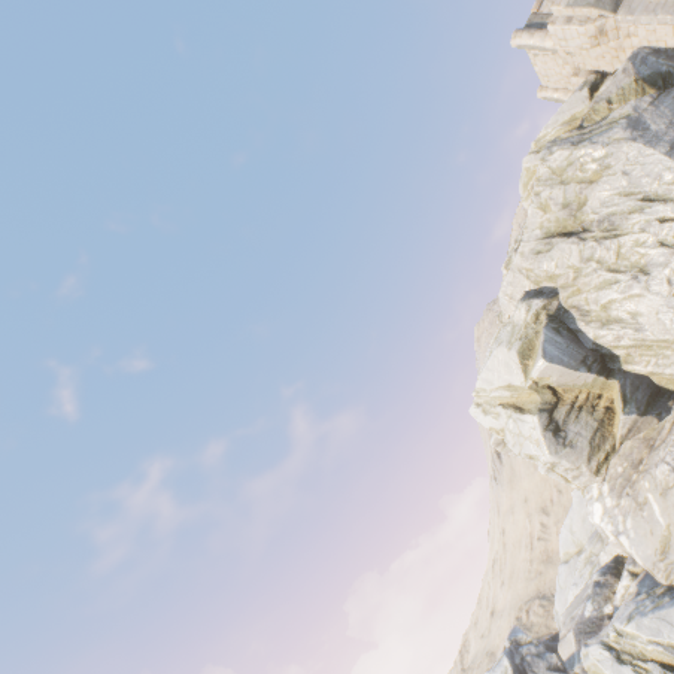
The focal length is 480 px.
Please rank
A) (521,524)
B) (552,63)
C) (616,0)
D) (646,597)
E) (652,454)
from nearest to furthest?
(646,597), (652,454), (616,0), (552,63), (521,524)

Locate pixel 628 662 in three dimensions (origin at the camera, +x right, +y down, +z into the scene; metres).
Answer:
(9.91, 10.99, 15.56)

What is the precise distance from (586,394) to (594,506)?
542 cm

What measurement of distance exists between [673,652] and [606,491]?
8251mm

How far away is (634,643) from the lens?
15.8 meters

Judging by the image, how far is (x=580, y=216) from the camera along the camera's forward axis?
22.6m

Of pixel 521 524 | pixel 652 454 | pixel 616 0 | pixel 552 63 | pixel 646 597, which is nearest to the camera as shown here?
pixel 646 597

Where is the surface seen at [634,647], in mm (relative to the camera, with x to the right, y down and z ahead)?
(10254, 10641, 15801)

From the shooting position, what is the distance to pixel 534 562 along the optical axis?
45.5 m

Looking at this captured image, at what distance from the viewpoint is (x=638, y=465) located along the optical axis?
68.0ft

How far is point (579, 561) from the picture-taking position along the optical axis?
27540 millimetres

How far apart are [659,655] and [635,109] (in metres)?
21.2

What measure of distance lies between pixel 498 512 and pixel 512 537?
37.2 feet

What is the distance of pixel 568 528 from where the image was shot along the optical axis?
30586mm

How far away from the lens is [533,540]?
48551mm

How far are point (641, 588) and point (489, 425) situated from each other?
38.9 ft

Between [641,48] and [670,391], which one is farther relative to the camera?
[641,48]

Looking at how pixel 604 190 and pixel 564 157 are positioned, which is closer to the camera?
pixel 604 190

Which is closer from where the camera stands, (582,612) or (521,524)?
(582,612)

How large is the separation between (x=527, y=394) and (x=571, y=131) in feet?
43.9

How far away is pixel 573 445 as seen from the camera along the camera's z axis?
2323cm

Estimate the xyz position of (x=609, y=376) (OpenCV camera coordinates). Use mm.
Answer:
(12897, 1904, 22144)

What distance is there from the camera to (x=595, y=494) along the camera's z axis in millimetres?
22933
